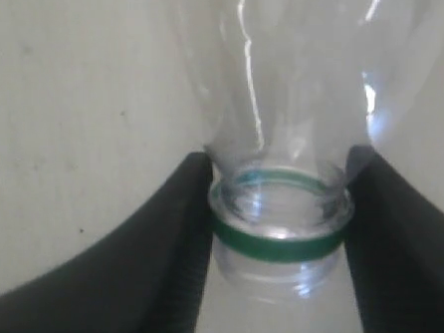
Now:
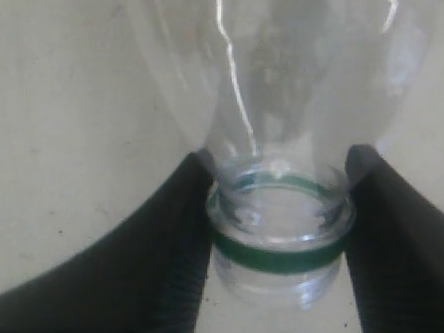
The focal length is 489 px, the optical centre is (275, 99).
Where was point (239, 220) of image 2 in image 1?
moved
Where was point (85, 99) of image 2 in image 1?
hidden
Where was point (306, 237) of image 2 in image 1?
moved
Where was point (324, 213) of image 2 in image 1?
moved
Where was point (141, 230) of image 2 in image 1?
on the gripper
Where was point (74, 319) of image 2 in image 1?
on the gripper
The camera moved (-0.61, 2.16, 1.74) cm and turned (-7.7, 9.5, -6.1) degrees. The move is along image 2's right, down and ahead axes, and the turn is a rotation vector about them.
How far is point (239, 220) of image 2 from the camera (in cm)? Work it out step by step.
Same point in image 1: it moved, so can't triangulate
Depth: about 10.6 cm
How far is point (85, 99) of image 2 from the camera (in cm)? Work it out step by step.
Same point in image 1: hidden, so can't triangulate
Depth: about 12.6 cm
